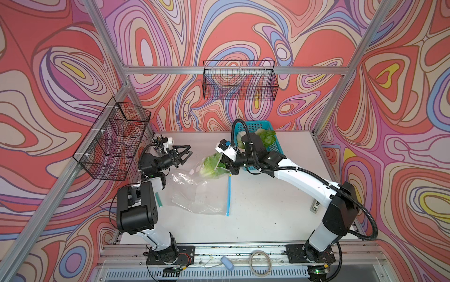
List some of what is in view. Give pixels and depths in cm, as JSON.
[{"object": "teal plastic basket", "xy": [276, 146], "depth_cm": 103.1}]
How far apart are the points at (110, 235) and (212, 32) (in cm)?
107.4
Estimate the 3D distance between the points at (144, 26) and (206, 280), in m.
1.123
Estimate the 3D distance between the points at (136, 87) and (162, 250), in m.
0.861
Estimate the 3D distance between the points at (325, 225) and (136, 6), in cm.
108.0
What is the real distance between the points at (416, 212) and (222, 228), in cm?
74.1
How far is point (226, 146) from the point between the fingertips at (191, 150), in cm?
23.6
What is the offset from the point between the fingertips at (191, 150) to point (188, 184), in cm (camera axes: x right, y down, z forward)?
-4.6, 18.7, 14.7
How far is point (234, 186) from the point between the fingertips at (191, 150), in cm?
32.4
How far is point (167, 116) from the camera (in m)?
1.163
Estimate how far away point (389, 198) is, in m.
0.704
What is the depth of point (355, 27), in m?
0.788
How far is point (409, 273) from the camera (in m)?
0.640
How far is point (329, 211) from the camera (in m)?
0.455
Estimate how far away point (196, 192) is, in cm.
92.6
